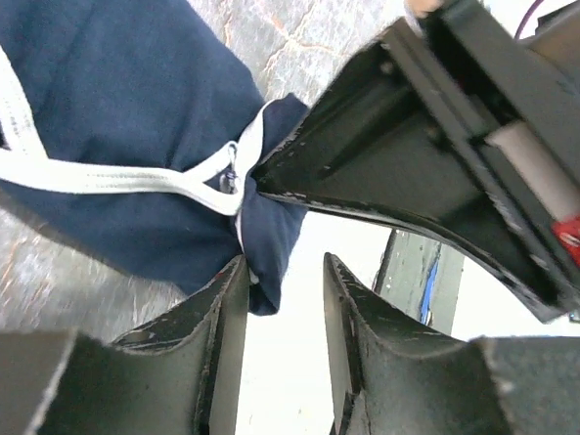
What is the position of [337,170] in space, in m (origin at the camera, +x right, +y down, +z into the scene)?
(0.018, -0.017, 0.141)

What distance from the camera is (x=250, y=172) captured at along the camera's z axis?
16.4cm

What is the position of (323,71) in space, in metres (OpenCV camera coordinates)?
(0.020, -0.086, 0.226)

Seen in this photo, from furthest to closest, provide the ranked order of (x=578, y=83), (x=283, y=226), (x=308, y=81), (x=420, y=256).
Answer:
(x=420, y=256), (x=308, y=81), (x=283, y=226), (x=578, y=83)

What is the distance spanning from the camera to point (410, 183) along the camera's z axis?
12.3cm

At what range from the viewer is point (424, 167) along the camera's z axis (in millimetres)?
122

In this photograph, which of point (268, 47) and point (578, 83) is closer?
point (578, 83)

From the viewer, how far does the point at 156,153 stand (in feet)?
0.462

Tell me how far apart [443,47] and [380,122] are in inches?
1.15

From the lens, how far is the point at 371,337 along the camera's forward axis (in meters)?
0.072

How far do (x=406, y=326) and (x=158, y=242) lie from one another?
95 mm

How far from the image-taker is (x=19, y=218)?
4.59 inches

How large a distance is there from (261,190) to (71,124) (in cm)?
7.2

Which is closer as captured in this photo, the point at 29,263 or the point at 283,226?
the point at 29,263

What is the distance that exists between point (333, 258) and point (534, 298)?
61 millimetres

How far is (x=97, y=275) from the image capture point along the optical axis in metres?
0.132

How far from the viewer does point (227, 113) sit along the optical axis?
0.163 metres

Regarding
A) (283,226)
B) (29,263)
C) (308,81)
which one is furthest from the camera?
(308,81)

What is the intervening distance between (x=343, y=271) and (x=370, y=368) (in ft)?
0.198

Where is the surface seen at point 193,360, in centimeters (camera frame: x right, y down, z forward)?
(-1.7, 2.4, 6.5)

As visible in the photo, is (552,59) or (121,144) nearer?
(552,59)

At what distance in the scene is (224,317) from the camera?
9.2 centimetres

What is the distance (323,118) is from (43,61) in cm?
9.4
